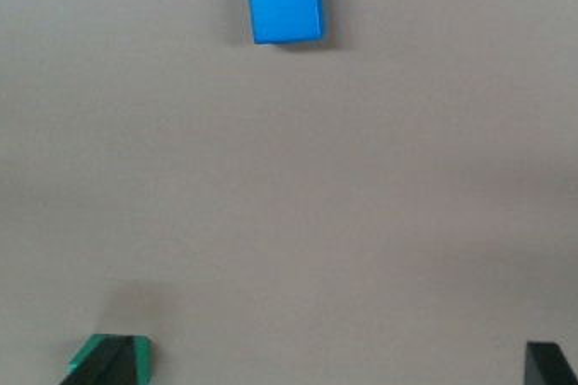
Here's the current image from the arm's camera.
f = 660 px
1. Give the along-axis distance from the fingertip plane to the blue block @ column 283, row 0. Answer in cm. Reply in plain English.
Only counting the approach direction, the blue block @ column 283, row 0 is forward of the fingertip plane by 32.9 cm.
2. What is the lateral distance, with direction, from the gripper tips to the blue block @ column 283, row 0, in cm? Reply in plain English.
With respect to the gripper tips, the lateral displacement of the blue block @ column 283, row 0 is 5.6 cm to the left.
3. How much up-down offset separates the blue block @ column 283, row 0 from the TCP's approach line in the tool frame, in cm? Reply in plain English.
To line the gripper up with the blue block @ column 283, row 0 in its own frame, it must move 10.8 cm up.
